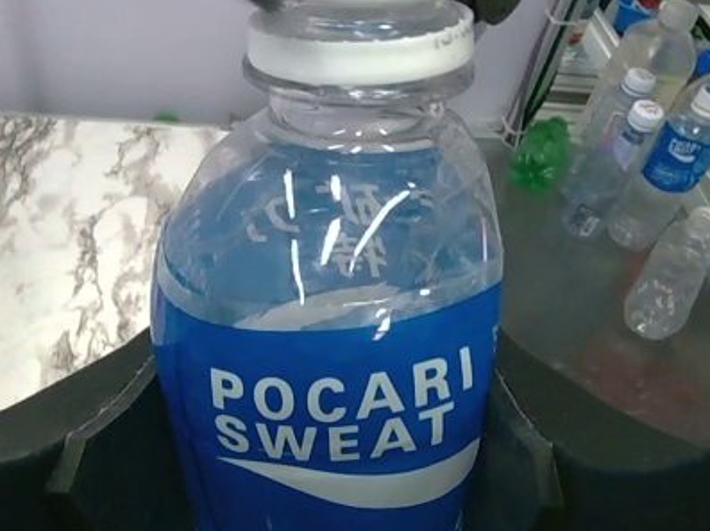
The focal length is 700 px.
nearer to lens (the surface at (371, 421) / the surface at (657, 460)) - The surface at (657, 460)
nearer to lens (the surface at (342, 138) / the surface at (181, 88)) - The surface at (342, 138)
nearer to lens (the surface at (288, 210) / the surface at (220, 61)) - The surface at (288, 210)
